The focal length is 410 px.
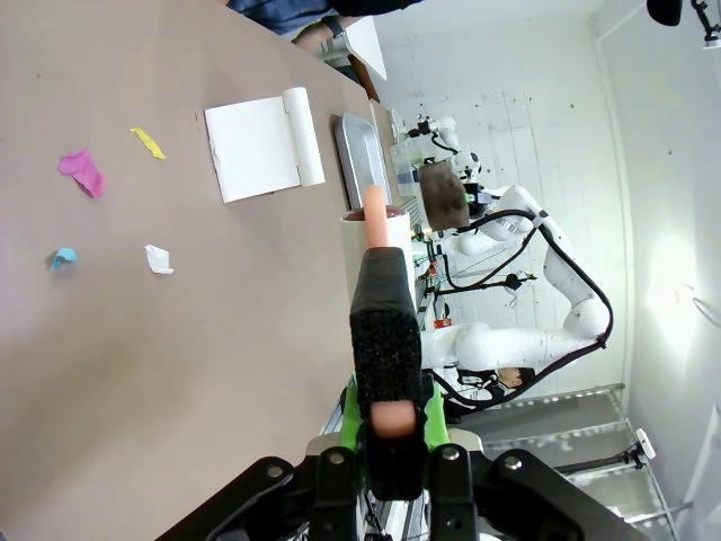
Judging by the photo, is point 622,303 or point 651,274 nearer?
point 651,274

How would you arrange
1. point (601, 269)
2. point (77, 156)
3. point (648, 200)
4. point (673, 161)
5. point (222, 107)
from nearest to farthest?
point (77, 156)
point (222, 107)
point (673, 161)
point (648, 200)
point (601, 269)

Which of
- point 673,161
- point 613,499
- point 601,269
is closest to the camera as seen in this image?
point 673,161

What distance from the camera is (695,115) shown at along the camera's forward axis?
176.9cm

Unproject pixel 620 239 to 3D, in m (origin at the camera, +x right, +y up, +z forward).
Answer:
(2.436, 0.517, 3.406)

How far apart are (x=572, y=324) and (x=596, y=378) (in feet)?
12.005

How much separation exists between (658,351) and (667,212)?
121.6cm

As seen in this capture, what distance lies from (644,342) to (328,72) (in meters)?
3.725

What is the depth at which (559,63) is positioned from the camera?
306.9 centimetres

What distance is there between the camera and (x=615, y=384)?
390.4 cm

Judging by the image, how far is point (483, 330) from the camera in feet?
3.500

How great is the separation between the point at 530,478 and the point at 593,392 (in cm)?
477.7

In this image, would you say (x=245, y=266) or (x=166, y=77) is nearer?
(x=166, y=77)

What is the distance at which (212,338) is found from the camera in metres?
0.359

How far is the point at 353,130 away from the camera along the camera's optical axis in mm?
903

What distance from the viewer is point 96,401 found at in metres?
0.224

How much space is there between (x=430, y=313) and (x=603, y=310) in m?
1.501

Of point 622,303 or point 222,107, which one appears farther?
point 622,303

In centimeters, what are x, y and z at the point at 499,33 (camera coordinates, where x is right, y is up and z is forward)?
(122.3, 242.0, 313.0)

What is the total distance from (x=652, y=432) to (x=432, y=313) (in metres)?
2.526

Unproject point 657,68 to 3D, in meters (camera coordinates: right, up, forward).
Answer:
(2.043, 1.588, 2.040)

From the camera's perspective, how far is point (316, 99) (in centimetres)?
70.7

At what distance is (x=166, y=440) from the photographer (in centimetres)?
28.1
